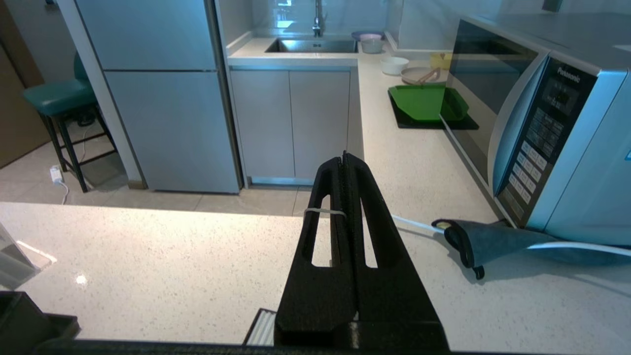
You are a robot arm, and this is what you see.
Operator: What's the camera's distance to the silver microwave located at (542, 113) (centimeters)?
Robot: About 43.3 cm.
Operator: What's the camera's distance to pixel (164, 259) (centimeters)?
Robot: About 50.1 cm.
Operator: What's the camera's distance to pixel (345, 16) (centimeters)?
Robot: About 172.9 cm.
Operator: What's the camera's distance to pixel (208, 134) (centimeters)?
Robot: About 159.8 cm.
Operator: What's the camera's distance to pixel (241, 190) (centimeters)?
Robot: About 182.6 cm.
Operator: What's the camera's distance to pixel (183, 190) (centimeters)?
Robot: About 182.2 cm.
